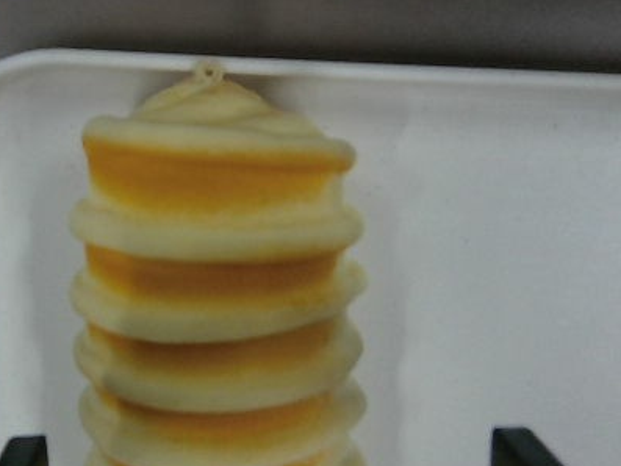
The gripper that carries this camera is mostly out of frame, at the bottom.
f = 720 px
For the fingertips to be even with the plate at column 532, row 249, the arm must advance 2.6 cm.
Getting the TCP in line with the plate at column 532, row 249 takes 6.9 cm to the right and 4.1 cm up.
